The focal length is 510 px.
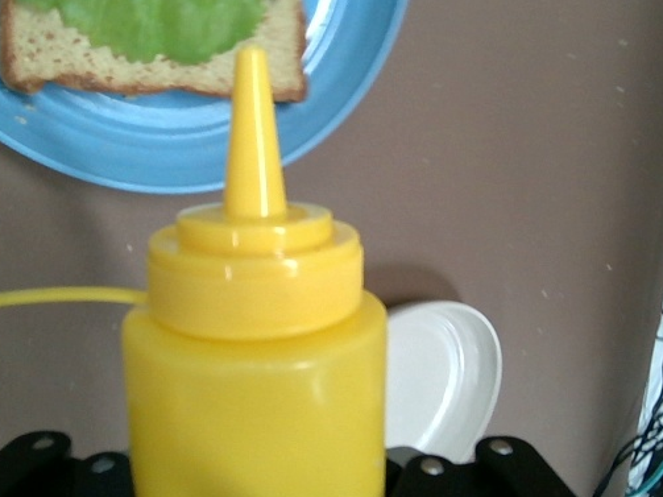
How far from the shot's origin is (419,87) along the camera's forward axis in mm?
282

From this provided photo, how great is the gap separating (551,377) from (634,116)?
0.829 ft

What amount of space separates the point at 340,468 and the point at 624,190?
0.45 meters

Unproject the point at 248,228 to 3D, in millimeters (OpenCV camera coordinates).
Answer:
(-13, -3, 82)

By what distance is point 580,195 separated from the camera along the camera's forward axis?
0.41m

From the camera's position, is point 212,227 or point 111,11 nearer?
point 212,227

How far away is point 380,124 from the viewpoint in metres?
0.28

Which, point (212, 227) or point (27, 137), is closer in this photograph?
point (212, 227)

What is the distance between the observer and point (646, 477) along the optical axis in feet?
2.36

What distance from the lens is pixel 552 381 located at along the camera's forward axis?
0.51 m

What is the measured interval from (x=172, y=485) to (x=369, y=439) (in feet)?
0.11

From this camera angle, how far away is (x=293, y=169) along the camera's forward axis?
0.26 m

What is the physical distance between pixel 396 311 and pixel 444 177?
89 mm

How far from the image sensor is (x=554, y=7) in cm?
31.7

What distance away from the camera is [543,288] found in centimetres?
43.5

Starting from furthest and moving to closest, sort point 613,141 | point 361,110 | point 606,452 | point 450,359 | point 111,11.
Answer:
point 606,452 → point 613,141 → point 450,359 → point 361,110 → point 111,11

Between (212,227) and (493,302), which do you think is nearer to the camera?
(212,227)

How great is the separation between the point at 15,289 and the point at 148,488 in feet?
0.51

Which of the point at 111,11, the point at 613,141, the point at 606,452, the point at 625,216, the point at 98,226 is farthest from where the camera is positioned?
the point at 606,452

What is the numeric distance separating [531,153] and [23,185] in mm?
312

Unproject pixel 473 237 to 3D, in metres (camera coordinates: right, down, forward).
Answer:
(0.099, -0.008, 0.357)

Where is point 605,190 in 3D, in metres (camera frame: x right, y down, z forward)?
(0.232, -0.049, 0.433)

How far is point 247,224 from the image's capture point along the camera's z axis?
0.08 meters
